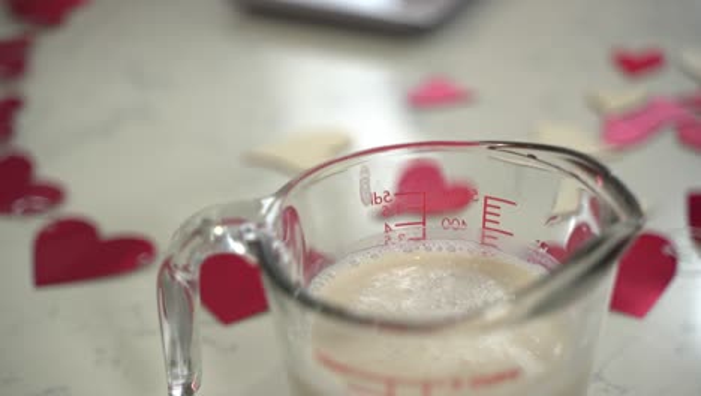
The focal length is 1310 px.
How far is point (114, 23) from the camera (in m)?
0.943
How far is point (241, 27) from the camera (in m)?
0.913
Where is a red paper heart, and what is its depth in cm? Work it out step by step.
Position in the image: (84, 254)
Edge pixels: (35, 254), (155, 252)
Size in the image = sqrt((155 - 35)^2 + (254 - 252)^2) = 120 px
True size ≈ 6.0 cm
Depth = focal length * true size / size in the image = 1310 * 6.0 / 120 = 65.5 cm
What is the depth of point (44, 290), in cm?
63.5
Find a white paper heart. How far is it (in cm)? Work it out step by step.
Position in the image: (300, 150)
Edge pixels: (250, 162), (349, 140)
Size in the image = sqrt((349 - 250)^2 + (162 - 140)^2) = 101 px
True size ≈ 5.6 cm
Depth = focal length * true size / size in the image = 1310 * 5.6 / 101 = 72.6 cm
